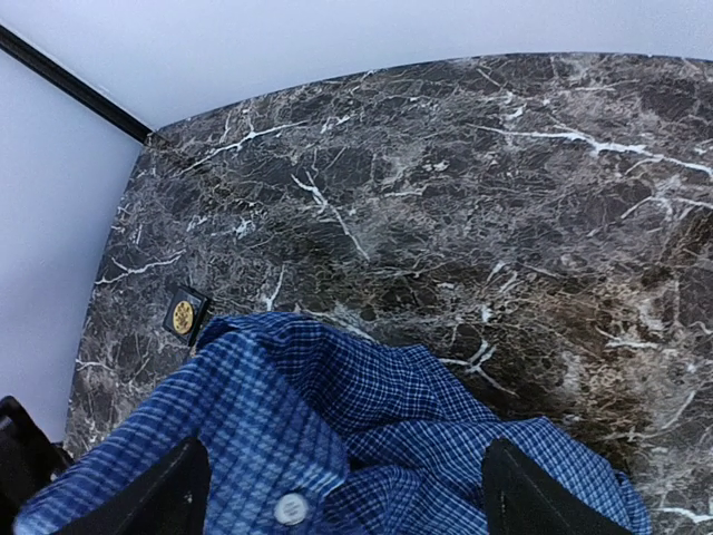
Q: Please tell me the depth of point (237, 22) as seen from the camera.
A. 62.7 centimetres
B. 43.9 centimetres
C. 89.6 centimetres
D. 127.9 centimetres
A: B
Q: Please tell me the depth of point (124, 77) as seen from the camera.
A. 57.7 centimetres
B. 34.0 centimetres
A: A
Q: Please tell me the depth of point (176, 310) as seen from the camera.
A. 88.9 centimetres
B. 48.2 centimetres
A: B
